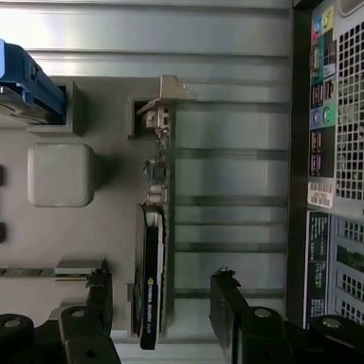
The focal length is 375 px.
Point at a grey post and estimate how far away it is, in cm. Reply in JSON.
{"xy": [59, 174], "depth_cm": 16.6}
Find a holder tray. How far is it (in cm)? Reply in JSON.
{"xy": [109, 228], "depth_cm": 30.9}
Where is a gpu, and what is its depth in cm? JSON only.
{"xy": [150, 269], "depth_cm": 23.4}
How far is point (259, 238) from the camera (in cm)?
31.4
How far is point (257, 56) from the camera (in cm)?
31.0
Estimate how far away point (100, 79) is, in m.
0.308
